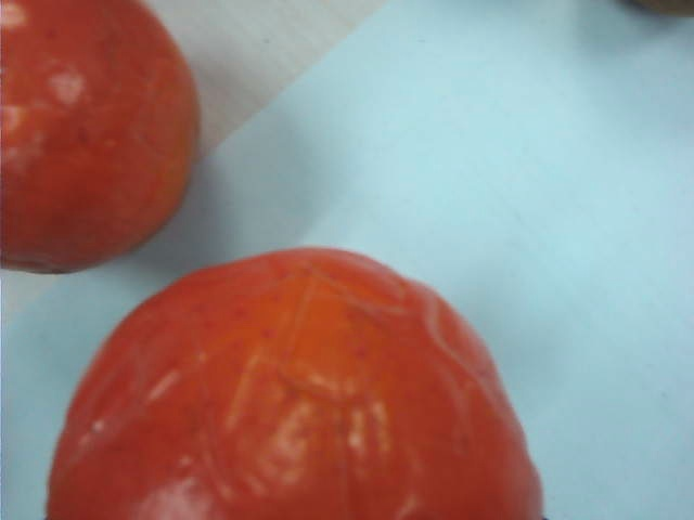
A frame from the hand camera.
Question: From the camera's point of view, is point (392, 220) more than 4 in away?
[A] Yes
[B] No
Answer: A

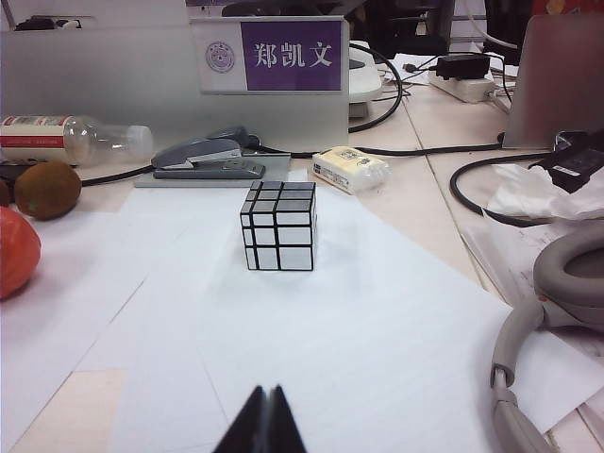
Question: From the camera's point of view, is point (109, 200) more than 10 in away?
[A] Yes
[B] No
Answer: A

